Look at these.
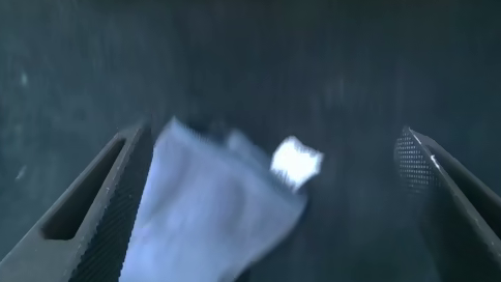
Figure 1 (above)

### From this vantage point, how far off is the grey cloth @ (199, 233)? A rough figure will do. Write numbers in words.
twenty-three centimetres

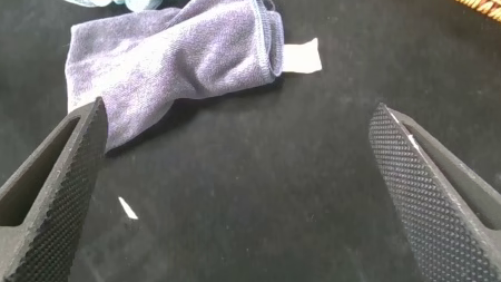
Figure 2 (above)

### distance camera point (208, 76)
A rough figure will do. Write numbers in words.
twenty-six centimetres

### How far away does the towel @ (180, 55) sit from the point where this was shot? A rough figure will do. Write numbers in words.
twenty-five centimetres

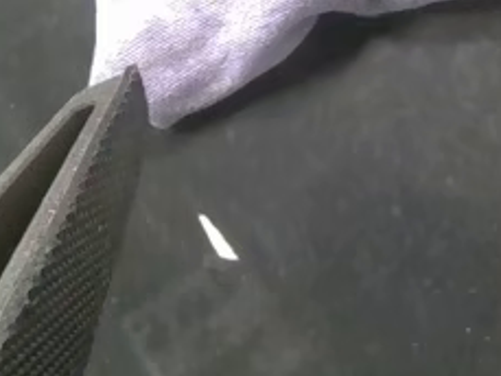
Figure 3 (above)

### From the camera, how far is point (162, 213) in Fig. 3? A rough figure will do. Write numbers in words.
twenty-six centimetres

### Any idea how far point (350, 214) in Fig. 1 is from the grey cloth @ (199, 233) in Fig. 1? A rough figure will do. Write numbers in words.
eleven centimetres

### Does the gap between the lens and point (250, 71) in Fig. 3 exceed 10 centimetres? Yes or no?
yes

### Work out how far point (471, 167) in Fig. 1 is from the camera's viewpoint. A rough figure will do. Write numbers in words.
twenty-two centimetres

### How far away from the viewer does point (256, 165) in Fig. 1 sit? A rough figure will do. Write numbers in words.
twenty-three centimetres

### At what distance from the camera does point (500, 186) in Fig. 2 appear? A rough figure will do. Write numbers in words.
twenty-two centimetres

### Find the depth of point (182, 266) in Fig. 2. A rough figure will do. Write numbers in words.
twenty-three centimetres

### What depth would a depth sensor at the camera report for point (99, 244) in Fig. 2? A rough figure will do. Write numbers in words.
twenty-four centimetres

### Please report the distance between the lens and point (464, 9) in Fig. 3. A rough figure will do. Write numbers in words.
twenty-four centimetres

